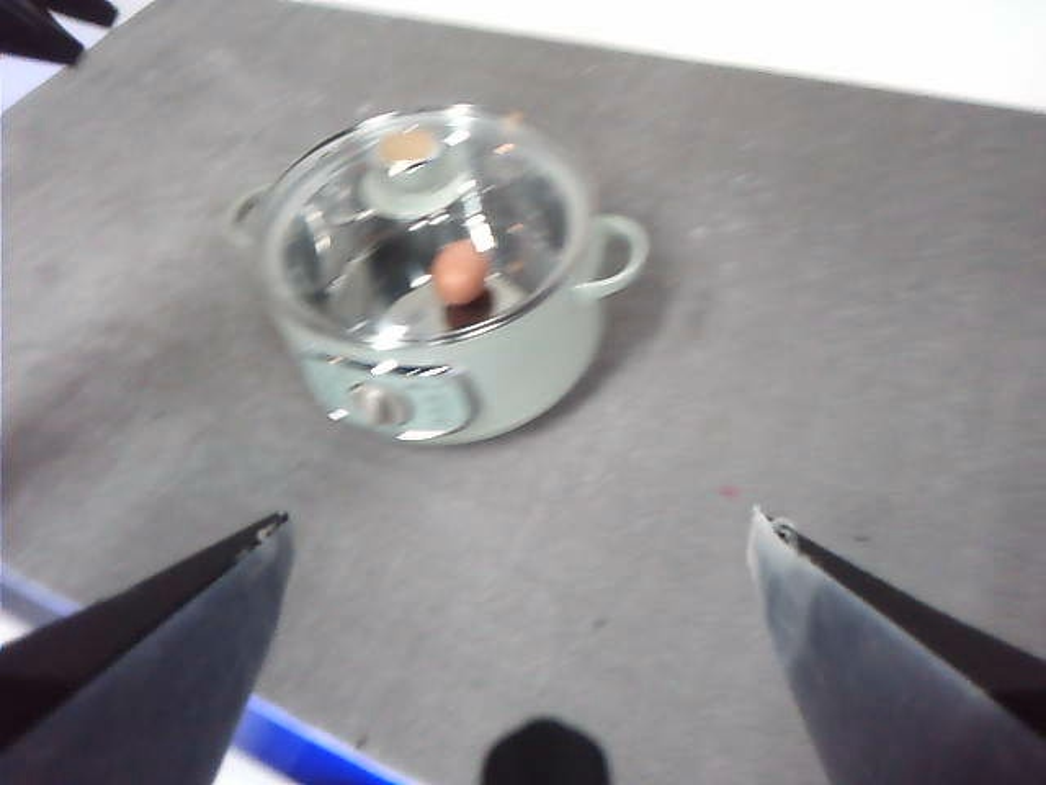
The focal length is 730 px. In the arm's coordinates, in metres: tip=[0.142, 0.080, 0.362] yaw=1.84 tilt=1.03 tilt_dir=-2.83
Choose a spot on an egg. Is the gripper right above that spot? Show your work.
Egg: at (461, 273)
Where the gripper would land: below the picture
Offset right in the picture ≈ -0.072 m
Offset up in the picture ≈ 0.347 m
Picture right, in the arm's axes = (cos(yaw), sin(yaw)) = (cos(1.84), sin(1.84)) = (-0.266, 0.964)
Picture up, in the arm's axes = (-sin(yaw), cos(yaw)) = (-0.964, -0.266)
Move = offset right * picture right + offset up * picture up = -0.072 * (-0.266, 0.964) + 0.347 * (-0.964, -0.266) = (-0.315, -0.162) m
Goal = tip + move = (0.142, 0.080) + (-0.315, -0.162) = (-0.173, -0.082) m
Distance to move = sqrt((-0.315)^2 + (-0.162)^2) = 0.354 m
Lined up (within 0.02 m)? 0.354 >= 0.02, so no
